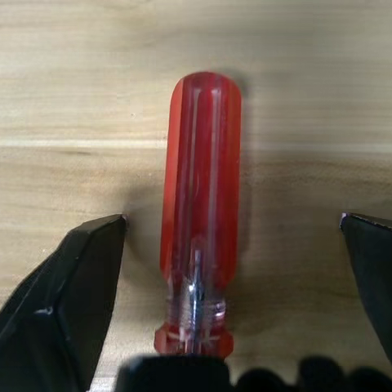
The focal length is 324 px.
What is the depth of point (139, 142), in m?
0.115
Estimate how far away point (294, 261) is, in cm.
10.2
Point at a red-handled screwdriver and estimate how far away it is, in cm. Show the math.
Location: (199, 212)
Opposite edges: (162, 211), (238, 216)
Size in the image = √((238 - 162)² + (216 - 211)²) = 76 px
True size ≈ 2.2 cm
Distance = focal length · true size / size in the image = 324 · 2.2 / 76 = 9.4 cm
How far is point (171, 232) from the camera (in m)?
0.093
